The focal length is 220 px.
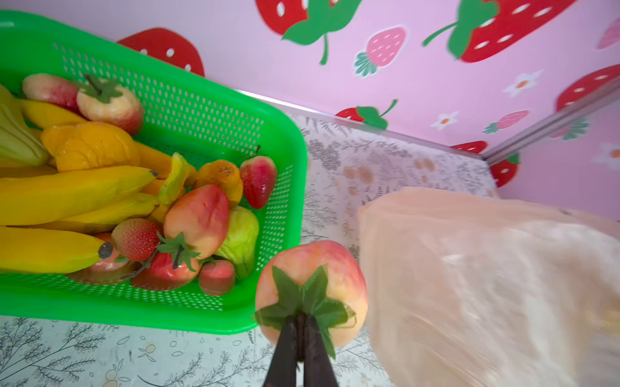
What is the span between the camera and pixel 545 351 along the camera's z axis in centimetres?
15.9

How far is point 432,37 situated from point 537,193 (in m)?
0.535

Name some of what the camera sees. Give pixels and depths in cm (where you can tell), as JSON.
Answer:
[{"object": "plastic bag", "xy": [486, 284], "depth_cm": 17.9}, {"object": "red-pink apple", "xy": [312, 284], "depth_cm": 9.6}, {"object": "green mesh basket", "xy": [201, 116]}]

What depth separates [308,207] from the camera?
0.383m

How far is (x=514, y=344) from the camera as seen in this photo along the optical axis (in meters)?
0.163

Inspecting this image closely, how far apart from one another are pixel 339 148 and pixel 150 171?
0.348m

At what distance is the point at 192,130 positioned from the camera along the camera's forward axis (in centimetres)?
32.5

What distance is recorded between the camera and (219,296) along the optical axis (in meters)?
0.264

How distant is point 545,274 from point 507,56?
0.450 metres

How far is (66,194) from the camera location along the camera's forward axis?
18.5cm

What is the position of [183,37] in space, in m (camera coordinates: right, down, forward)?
(-0.191, -0.254, 0.353)

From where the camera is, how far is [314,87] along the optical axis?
450 mm

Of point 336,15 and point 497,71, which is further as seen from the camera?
point 497,71

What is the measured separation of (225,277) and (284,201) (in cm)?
11.2

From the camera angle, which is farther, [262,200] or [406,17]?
[406,17]

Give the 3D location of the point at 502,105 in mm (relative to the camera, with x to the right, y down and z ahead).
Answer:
(490, -222, 524)

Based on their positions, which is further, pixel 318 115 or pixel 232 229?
pixel 318 115

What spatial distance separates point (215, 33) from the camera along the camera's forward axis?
352 mm
